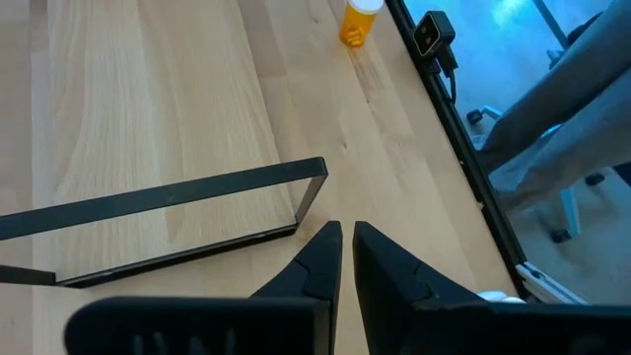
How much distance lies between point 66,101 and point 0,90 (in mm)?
103

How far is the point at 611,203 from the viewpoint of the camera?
4.858 feet

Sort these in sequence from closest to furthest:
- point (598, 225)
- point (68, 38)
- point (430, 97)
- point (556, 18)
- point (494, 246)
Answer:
point (68, 38)
point (494, 246)
point (430, 97)
point (598, 225)
point (556, 18)

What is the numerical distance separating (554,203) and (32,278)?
1710mm

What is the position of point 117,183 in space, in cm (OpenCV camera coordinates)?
(-18.0, 0.3, 28.4)

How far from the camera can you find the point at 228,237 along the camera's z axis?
283 millimetres

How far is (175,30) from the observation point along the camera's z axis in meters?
0.353

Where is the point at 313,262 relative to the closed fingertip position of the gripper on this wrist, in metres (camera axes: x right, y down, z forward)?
(-0.011, 0.000, -0.037)

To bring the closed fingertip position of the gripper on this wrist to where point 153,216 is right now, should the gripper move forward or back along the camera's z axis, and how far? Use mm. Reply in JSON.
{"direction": "forward", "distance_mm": 169}

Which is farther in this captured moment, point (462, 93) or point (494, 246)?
point (462, 93)

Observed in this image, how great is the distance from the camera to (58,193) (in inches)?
10.71

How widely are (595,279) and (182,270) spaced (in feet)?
5.439

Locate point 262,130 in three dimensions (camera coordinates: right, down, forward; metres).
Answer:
(-0.057, -0.051, 0.328)

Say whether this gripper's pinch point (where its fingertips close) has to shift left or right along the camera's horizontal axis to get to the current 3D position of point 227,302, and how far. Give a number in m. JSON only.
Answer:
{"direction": "left", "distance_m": 0.020}

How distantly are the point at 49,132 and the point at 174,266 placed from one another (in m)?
0.196

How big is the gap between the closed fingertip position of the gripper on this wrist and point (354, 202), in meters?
0.259

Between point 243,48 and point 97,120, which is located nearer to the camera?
point 97,120

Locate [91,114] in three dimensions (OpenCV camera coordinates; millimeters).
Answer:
(-218, -63, 302)

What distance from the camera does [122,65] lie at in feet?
1.072

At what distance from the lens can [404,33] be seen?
0.481 meters

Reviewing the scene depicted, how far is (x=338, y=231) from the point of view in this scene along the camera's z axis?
93mm

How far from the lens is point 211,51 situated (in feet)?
1.152

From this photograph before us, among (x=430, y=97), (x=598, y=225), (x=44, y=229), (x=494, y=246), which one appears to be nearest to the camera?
(x=44, y=229)

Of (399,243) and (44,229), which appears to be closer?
(44,229)

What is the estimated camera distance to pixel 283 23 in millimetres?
444

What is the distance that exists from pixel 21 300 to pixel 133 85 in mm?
218

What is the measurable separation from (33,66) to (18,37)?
44 mm
